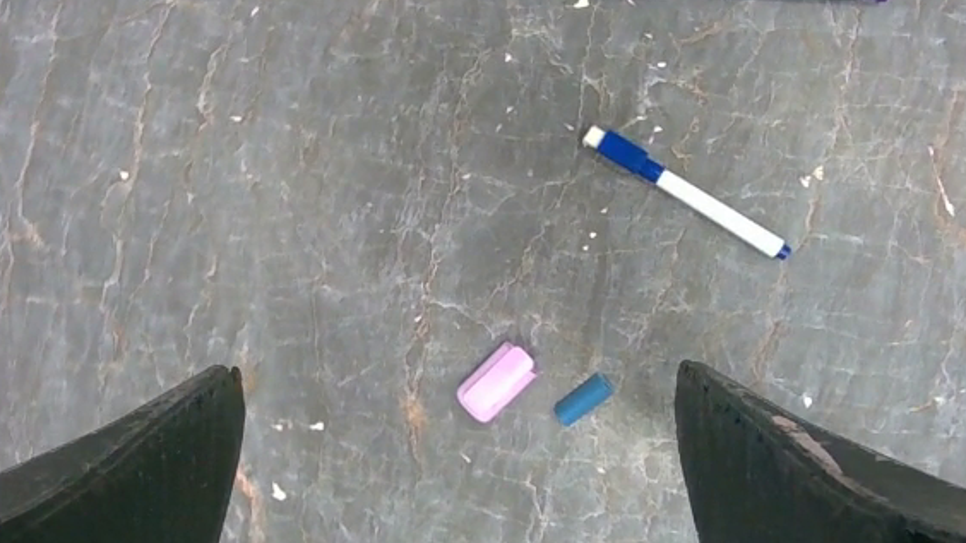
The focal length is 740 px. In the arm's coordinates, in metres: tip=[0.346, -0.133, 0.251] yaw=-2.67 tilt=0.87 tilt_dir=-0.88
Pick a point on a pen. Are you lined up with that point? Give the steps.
Pen: at (617, 149)
Going straight down, the gripper lands at: (577, 299)
Gap right in the picture ≈ 0.021 m
Gap up in the picture ≈ 0.074 m
Picture right, in the arm's axes = (cos(yaw), sin(yaw)) = (cos(-2.67), sin(-2.67)) = (-0.891, -0.454)
Picture up, in the arm's axes = (-sin(yaw), cos(yaw)) = (0.454, -0.891)
Move = gap right * picture right + gap up * picture up = 0.021 * (-0.891, -0.454) + 0.074 * (0.454, -0.891) = (0.015, -0.075) m
Goal = tip + move = (0.346, -0.133) + (0.015, -0.075) = (0.361, -0.208) m
Distance to move = sqrt(0.015^2 + (-0.075)^2) = 0.076 m
Lined up (within 0.02 m)? 0.076 >= 0.02, so no
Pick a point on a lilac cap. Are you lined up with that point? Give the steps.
Lilac cap: at (500, 377)
Going straight down, the gripper lands at: (577, 299)
Gap right in the picture ≈ -0.037 m
Gap up in the picture ≈ -0.039 m
Picture right, in the arm's axes = (cos(yaw), sin(yaw)) = (cos(-2.67), sin(-2.67)) = (-0.891, -0.454)
Picture up, in the arm's axes = (-sin(yaw), cos(yaw)) = (0.454, -0.891)
Move = gap right * picture right + gap up * picture up = -0.037 * (-0.891, -0.454) + (-0.039) * (0.454, -0.891) = (0.015, 0.052) m
Goal = tip + move = (0.346, -0.133) + (0.015, 0.052) = (0.361, -0.081) m
Distance to move = sqrt(0.015^2 + 0.052^2) = 0.054 m
Lined up (within 0.02 m)? 0.054 >= 0.02, so no
